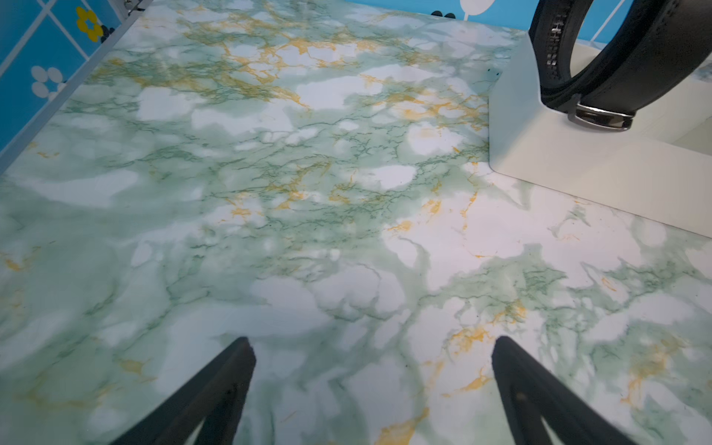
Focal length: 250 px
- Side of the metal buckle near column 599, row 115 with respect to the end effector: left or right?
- Right, I think.
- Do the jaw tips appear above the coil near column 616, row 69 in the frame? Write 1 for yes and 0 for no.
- 0.
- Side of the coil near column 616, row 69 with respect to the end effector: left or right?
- Right, I think.
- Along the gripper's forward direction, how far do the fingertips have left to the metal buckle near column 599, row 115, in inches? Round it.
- About 5 inches along the axis.
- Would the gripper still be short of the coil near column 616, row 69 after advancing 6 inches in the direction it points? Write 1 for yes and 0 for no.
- 0
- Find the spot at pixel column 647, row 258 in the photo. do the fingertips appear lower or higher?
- The fingertips are lower in the photo.
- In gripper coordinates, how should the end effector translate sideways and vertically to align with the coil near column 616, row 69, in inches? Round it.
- The gripper should go 6 inches to the right and 4 inches up.
